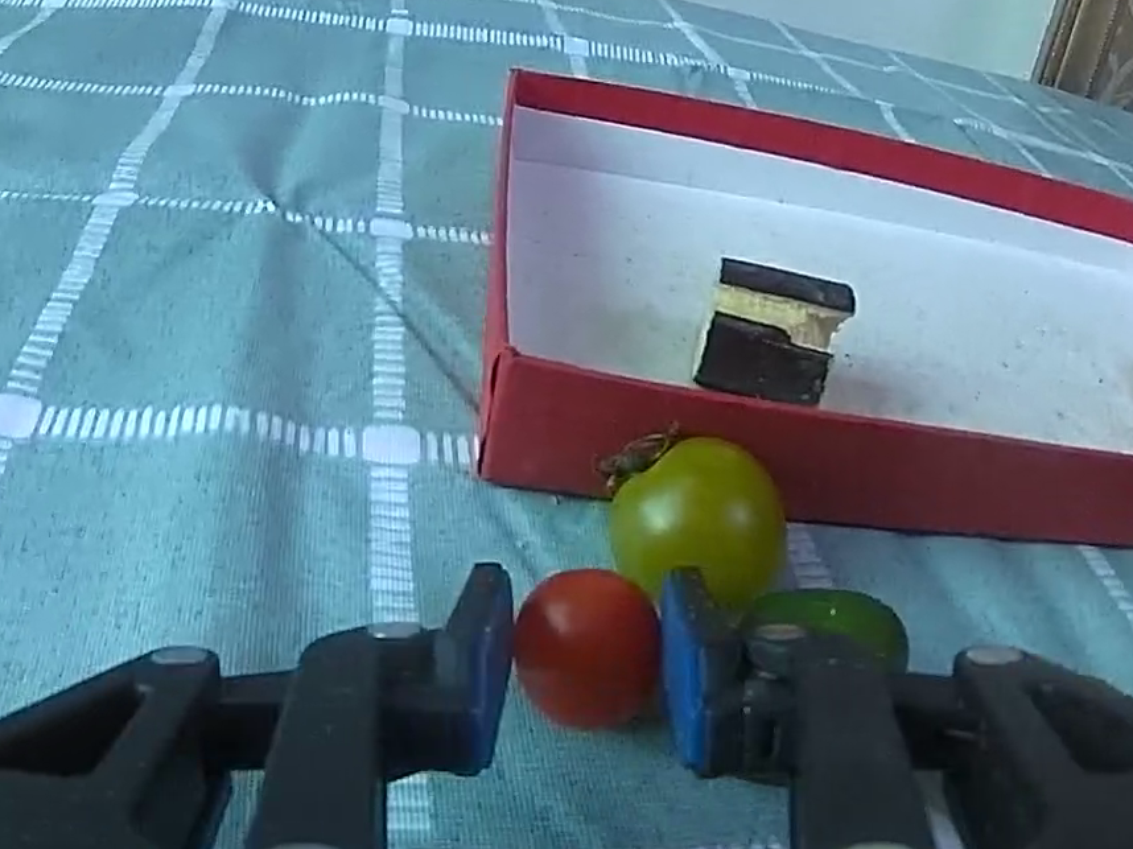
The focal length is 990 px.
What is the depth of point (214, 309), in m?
0.240
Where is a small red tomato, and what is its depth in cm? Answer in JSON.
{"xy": [586, 659], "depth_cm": 14.0}
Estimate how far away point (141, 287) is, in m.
0.243
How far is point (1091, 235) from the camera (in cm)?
39.6
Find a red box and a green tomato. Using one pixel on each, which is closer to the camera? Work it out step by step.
Red box: at (1004, 355), depth ≈ 31.1 cm
Green tomato: at (703, 511), depth ≈ 17.6 cm
Comparison: 17.6 < 31.1
Closer to the camera: green tomato
